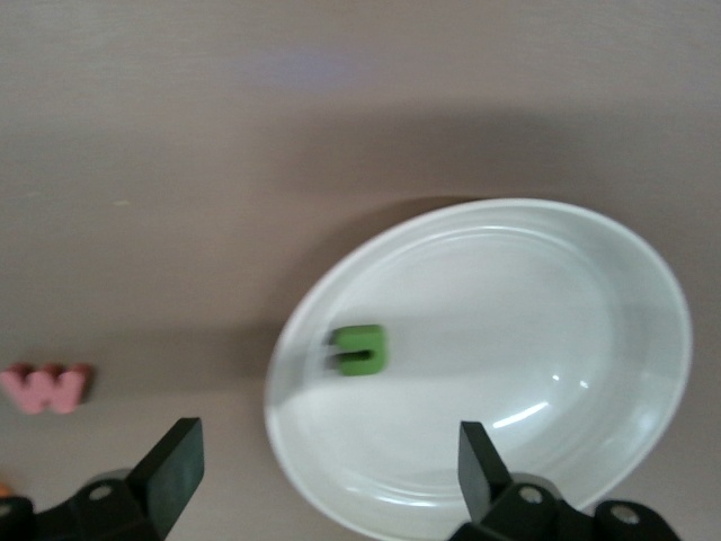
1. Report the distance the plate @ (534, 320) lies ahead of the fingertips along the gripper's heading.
2.0in in the pointing direction.
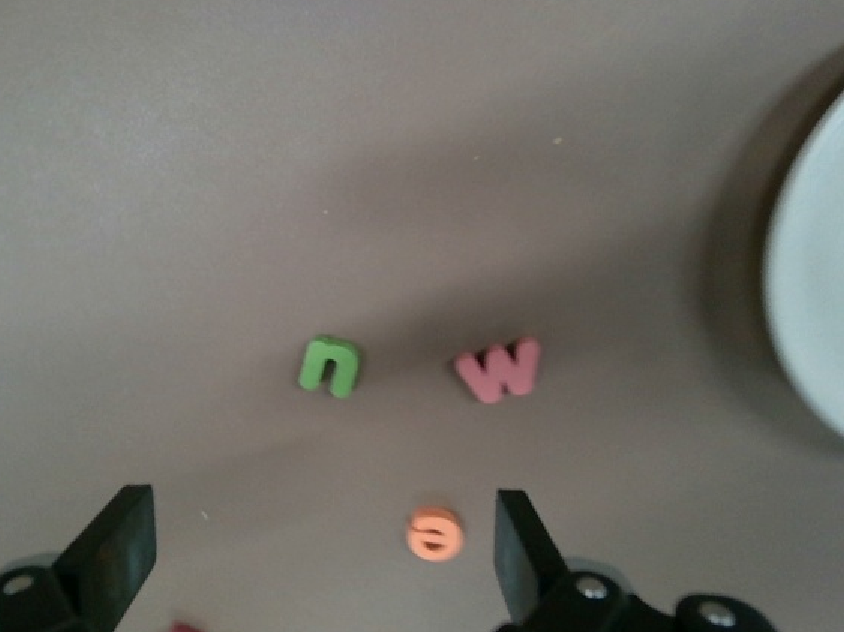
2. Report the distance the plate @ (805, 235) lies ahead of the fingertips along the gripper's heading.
3.0in in the pointing direction.
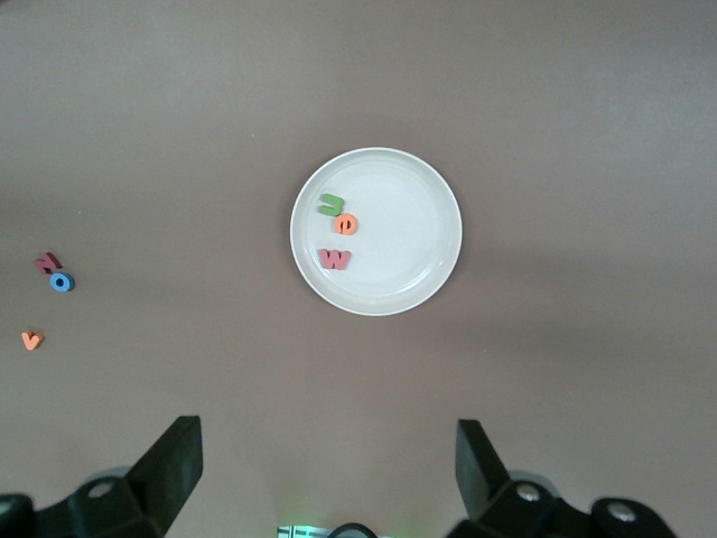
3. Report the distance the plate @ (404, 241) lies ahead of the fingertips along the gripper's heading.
14.5in in the pointing direction.
